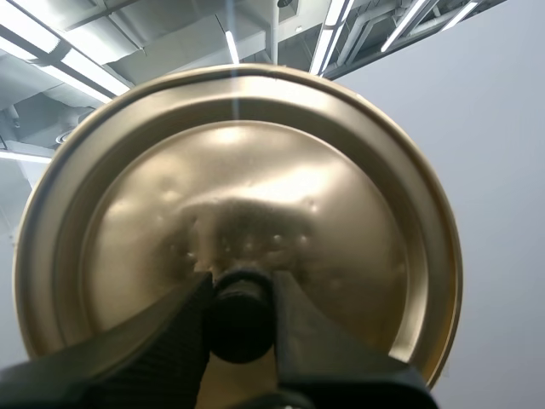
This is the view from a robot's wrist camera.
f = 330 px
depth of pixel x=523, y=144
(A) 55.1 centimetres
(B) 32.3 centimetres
(A) 55.1 centimetres
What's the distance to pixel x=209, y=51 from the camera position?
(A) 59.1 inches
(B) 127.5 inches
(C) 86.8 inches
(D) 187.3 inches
(B) 127.5 inches
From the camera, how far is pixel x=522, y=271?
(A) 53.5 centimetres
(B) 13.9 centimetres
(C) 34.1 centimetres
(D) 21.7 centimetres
(A) 53.5 centimetres
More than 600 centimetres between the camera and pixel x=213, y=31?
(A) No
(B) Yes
(A) No
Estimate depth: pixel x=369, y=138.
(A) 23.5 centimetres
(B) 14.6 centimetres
(B) 14.6 centimetres
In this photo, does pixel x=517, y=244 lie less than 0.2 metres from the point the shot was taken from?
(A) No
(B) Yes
(A) No
